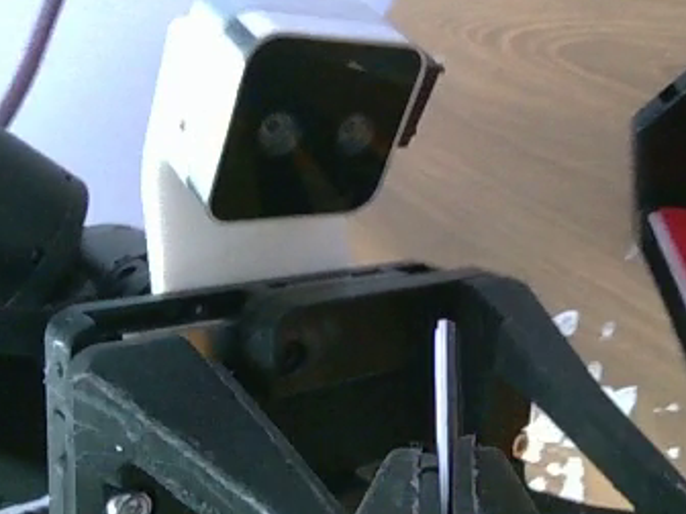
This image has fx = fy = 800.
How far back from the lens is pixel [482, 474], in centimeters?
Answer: 8.3 centimeters
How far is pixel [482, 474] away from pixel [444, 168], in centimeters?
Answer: 46.3 centimeters
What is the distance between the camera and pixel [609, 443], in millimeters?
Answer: 158 millimeters
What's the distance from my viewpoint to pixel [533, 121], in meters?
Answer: 0.467 meters
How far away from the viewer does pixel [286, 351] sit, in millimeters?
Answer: 170 millimeters
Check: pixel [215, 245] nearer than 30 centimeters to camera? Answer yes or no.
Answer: Yes
